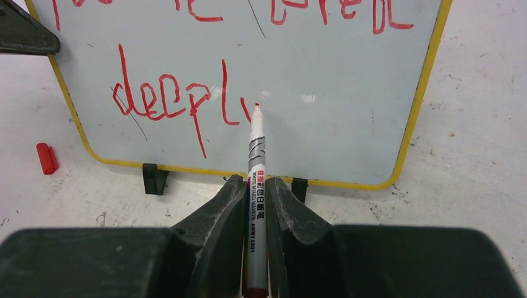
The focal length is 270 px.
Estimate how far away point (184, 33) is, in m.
0.198
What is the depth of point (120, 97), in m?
0.235
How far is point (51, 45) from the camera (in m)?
0.211
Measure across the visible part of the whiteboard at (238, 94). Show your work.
Physical size ≈ 29.6 cm
Edges: (64, 94), (422, 94)
Size in the image = 422 − 64 = 358 px
